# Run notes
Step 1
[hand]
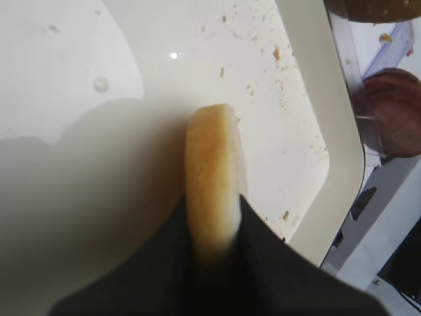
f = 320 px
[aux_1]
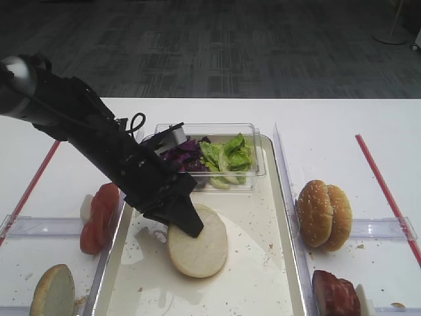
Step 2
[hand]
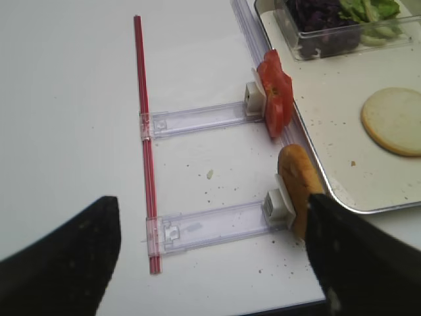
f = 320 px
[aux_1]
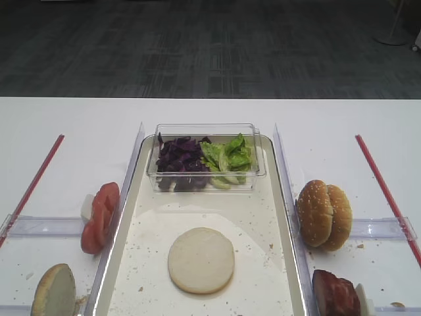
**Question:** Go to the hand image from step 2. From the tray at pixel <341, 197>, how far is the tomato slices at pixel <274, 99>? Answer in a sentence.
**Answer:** That's roughly 126 millimeters.

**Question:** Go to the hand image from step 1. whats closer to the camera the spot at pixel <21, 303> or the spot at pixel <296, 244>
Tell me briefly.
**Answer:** The spot at pixel <21, 303>.

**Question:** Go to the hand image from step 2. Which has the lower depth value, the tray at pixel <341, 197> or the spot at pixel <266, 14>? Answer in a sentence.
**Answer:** That would be the tray at pixel <341, 197>.

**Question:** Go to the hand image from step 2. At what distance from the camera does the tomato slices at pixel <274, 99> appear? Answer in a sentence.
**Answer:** That's 354 millimeters.

